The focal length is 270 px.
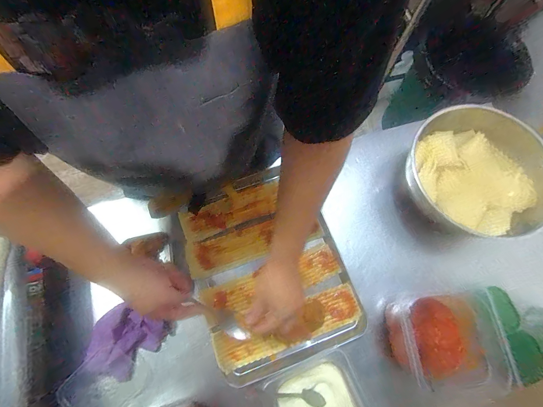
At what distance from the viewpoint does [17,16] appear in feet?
0.60

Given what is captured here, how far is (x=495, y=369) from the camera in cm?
43.4

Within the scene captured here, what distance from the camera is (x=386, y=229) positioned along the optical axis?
2.094 feet

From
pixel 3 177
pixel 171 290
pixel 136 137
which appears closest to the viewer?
pixel 136 137

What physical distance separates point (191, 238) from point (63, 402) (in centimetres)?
37.3

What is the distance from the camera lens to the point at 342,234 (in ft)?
2.11

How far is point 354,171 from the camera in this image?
68.2 centimetres

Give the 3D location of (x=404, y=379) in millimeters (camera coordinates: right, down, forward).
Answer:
(240, 316, 479)

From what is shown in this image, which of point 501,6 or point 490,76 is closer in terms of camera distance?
point 501,6

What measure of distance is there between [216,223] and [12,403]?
0.43 metres

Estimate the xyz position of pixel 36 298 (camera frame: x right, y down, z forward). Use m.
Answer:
(-0.483, 0.196, 0.547)

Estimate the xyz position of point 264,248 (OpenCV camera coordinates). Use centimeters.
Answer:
(-1.5, 10.1, 60.0)

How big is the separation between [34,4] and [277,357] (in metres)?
0.59

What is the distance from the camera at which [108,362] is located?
20.18 inches

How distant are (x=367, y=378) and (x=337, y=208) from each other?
35.5 centimetres

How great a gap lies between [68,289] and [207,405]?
0.38 meters

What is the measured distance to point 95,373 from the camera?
1.658 ft

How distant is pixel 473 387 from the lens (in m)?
0.45

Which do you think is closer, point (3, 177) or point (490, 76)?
point (3, 177)

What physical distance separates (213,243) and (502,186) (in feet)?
2.20

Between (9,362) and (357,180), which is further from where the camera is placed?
(357,180)

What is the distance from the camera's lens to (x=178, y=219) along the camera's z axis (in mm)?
600

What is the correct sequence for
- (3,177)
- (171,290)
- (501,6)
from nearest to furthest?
1. (3,177)
2. (171,290)
3. (501,6)
